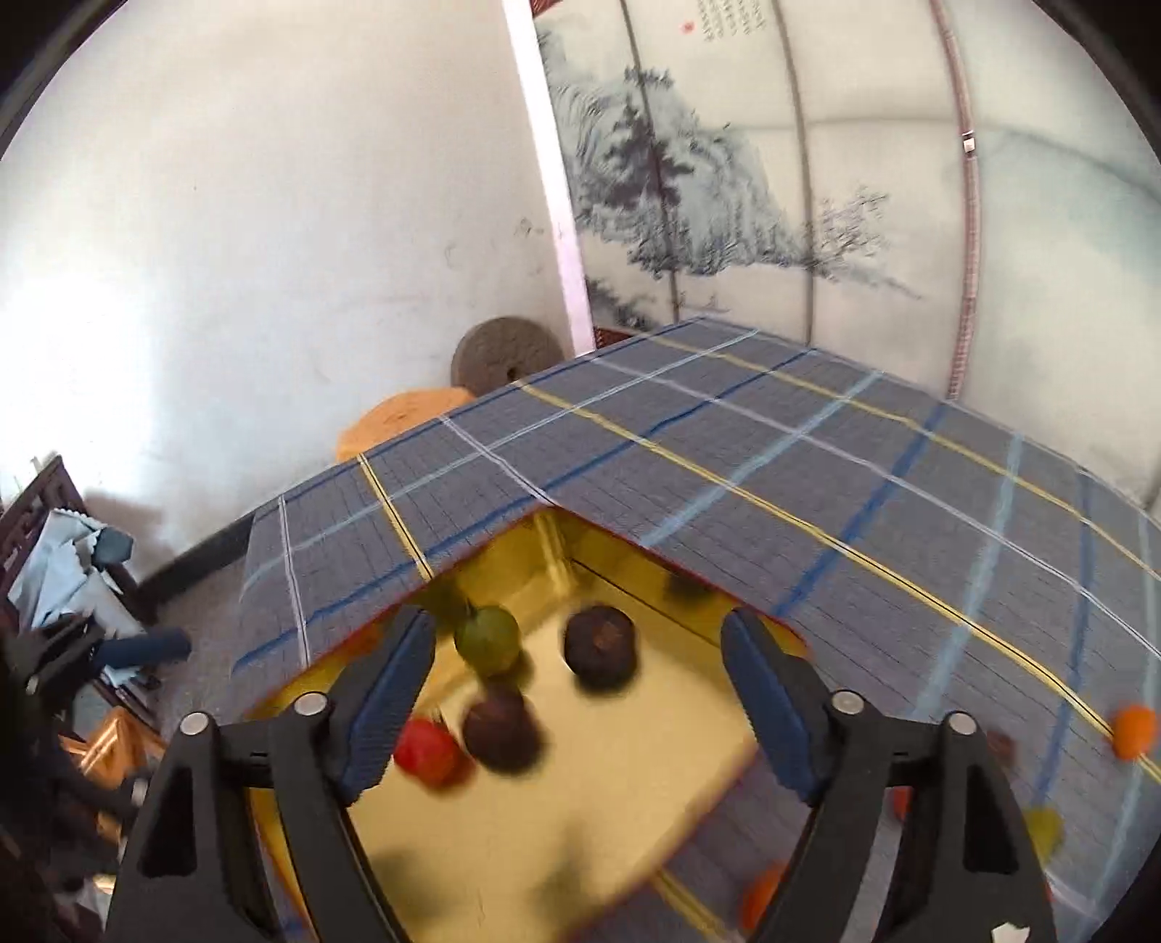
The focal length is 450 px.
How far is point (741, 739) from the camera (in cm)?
17.6
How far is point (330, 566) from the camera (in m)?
0.323
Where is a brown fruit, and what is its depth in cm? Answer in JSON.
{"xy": [501, 731], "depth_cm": 17.9}
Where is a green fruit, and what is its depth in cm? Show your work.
Position in the image: (490, 636)
Opposite edges: (468, 618), (514, 664)
Size in the image = sqrt((514 - 468)**2 + (664 - 618)**2) = 65 px
True size ~ 3.3 cm
Depth = focal length * true size / size in the image = 450 * 3.3 / 65 = 22.8 cm
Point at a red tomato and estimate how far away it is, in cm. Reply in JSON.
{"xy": [429, 754], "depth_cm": 17.0}
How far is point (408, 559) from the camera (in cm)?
31.9
